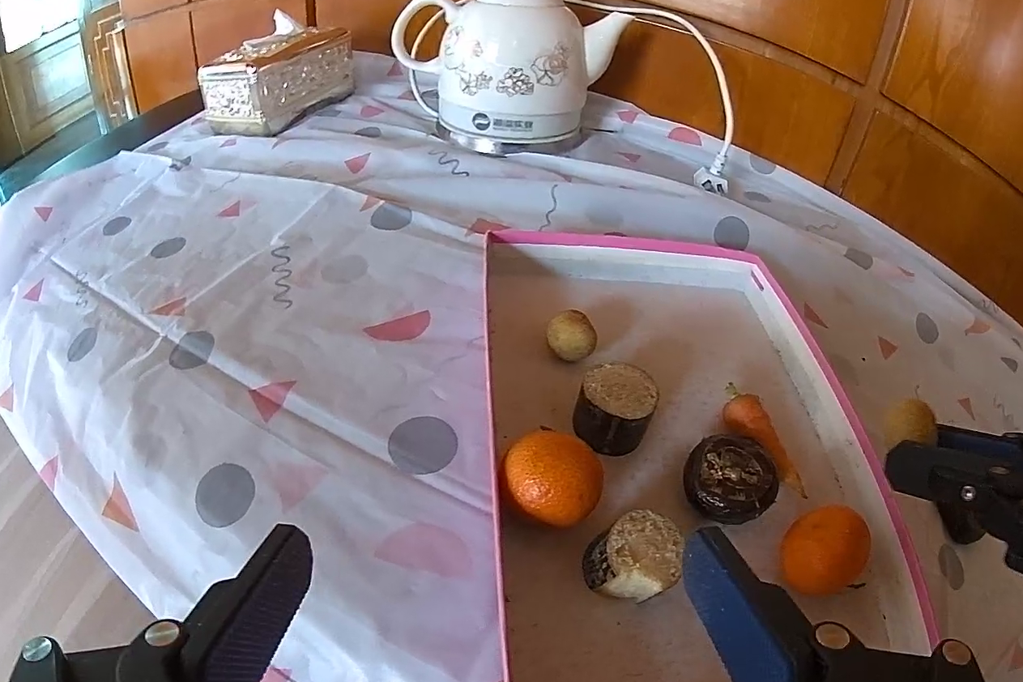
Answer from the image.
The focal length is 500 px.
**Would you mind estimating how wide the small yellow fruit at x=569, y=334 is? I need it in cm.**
2.4 cm or so.

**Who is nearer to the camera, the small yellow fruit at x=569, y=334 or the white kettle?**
Going with the small yellow fruit.

